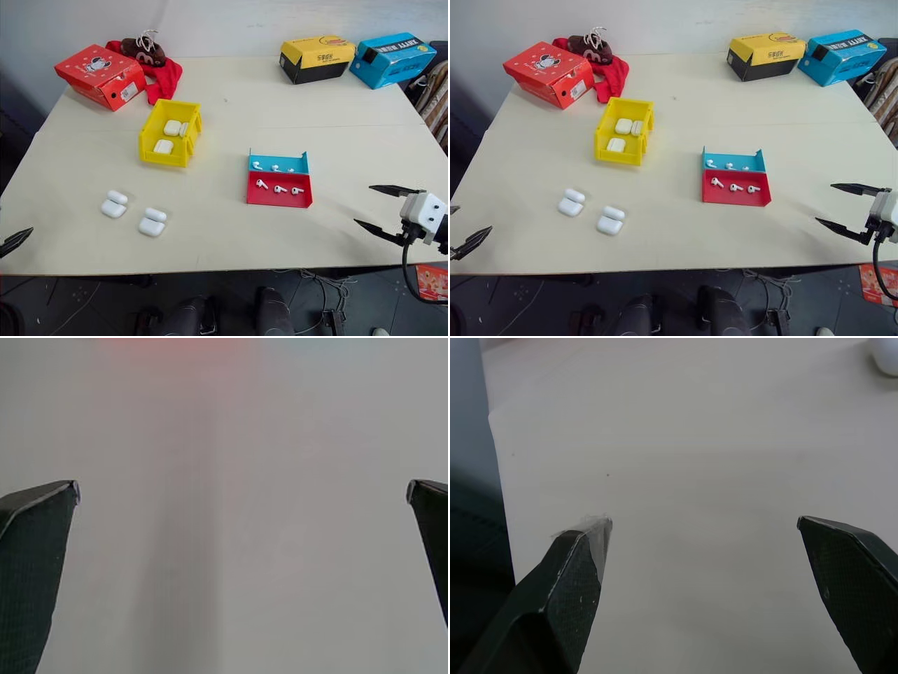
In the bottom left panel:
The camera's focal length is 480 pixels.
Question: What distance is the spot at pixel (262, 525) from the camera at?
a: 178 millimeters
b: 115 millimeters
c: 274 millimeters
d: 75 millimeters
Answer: a

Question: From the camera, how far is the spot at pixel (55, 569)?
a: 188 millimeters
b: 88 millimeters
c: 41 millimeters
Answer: b

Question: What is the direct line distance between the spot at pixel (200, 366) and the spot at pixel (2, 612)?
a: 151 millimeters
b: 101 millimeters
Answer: a

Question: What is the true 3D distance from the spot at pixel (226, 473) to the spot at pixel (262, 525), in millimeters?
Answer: 24 millimeters

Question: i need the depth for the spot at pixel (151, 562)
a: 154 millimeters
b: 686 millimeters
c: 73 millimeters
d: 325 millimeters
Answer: a

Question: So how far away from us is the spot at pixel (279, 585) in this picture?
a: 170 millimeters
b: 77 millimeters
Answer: a

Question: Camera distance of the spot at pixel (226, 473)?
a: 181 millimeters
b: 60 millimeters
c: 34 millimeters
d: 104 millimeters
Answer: a

